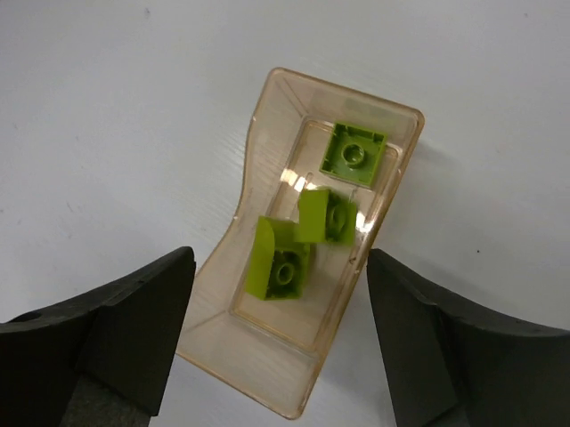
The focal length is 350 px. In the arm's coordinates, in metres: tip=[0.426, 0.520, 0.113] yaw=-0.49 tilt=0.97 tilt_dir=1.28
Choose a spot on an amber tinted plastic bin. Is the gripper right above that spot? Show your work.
Amber tinted plastic bin: pixel (265, 347)
Where the gripper would land: (320, 249)
Error right in the picture: about -0.034 m
Error up in the picture: about -0.064 m
Picture right, in the arm's axes = (cos(yaw), sin(yaw)) = (cos(-0.49), sin(-0.49)) = (0.882, -0.471)
Picture up, in the arm's axes = (-sin(yaw), cos(yaw)) = (0.471, 0.882)
Move = error right * picture right + error up * picture up = -0.034 * (0.882, -0.471) + (-0.064) * (0.471, 0.882) = (-0.060, -0.040) m
New position = tip + move = (0.426, 0.520) + (-0.060, -0.040) = (0.366, 0.480) m
Distance to move = sqrt((-0.060)^2 + (-0.040)^2) = 0.072 m
Lined up (within 0.02 m)? 0.072 >= 0.02, so no
